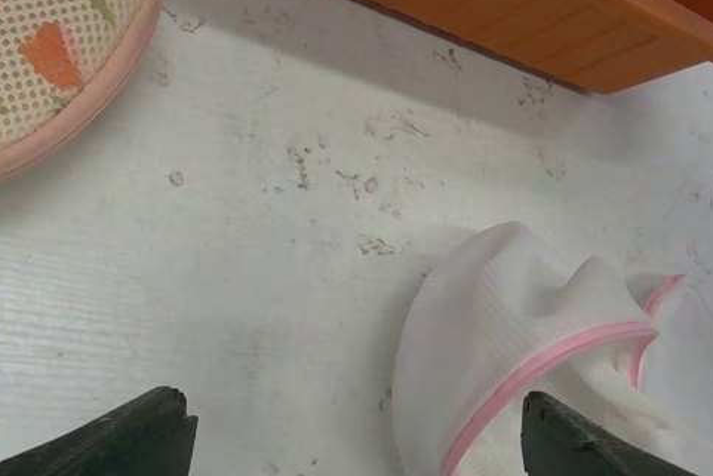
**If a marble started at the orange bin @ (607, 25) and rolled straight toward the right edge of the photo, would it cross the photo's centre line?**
no

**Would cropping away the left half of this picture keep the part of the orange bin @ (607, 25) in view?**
yes

